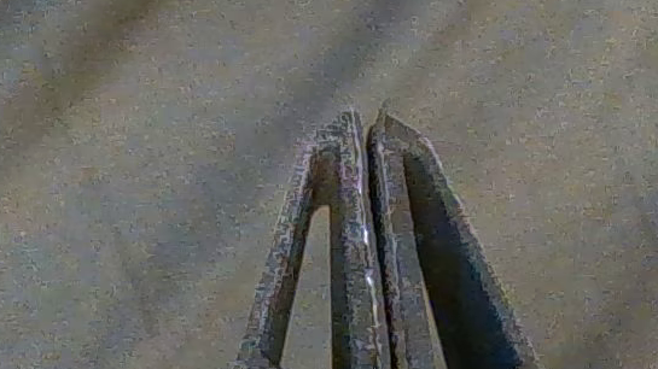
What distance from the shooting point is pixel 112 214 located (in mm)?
158

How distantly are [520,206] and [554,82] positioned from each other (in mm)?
29

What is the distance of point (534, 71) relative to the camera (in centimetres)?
17.6

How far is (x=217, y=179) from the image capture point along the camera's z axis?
162 millimetres

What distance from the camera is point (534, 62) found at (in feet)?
0.58

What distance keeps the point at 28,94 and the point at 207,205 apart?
4.2 centimetres

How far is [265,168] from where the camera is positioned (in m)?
0.17

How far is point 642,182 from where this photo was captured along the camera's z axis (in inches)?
7.38

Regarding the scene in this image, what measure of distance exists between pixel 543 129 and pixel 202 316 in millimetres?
87

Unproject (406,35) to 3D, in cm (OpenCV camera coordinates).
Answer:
(1.6, -3.2, 16.8)

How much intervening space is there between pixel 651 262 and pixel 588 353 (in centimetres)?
2.7

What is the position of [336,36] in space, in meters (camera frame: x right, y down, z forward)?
(0.001, -0.031, 0.164)

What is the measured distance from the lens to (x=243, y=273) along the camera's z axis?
0.552 feet

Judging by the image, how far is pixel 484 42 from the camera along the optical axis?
172mm

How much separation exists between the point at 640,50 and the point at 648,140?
0.070 ft

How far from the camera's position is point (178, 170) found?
16.0 cm

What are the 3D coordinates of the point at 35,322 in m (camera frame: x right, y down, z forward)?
(-0.060, 0.028, 0.158)

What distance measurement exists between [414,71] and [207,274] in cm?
6.2
